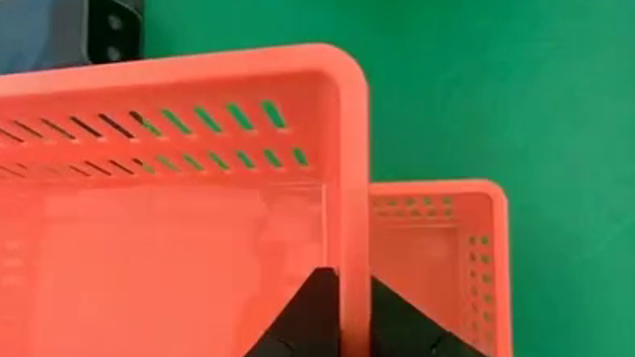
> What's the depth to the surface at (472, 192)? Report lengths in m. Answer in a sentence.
The estimated depth of the surface at (472, 192) from the camera is 0.18 meters.
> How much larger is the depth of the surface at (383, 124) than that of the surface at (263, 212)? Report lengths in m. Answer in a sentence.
The distance from the camera to the surface at (383, 124) exceeds that to the surface at (263, 212) by 0.08 meters.
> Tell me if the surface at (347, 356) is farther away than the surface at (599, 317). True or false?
False.
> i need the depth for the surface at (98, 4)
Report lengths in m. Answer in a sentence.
From where the picture was taken, the surface at (98, 4) is about 0.27 meters away.
